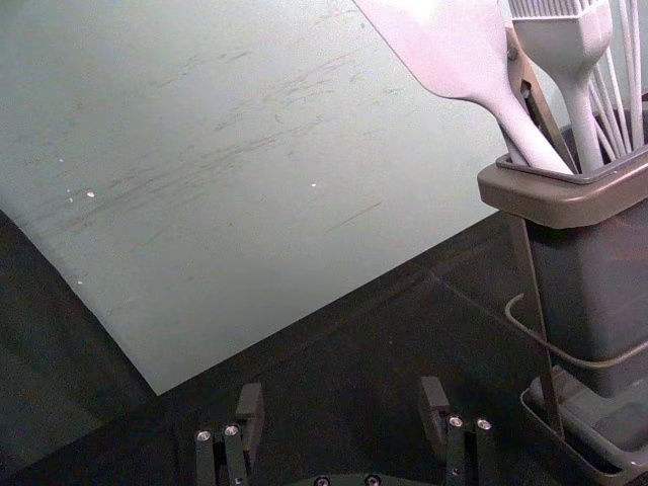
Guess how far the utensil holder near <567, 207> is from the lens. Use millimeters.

182

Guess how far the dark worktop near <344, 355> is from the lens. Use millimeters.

394

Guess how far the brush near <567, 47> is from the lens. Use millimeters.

164

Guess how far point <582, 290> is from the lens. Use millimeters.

222

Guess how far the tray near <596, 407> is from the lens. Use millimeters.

298

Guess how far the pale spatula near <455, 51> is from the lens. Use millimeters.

174

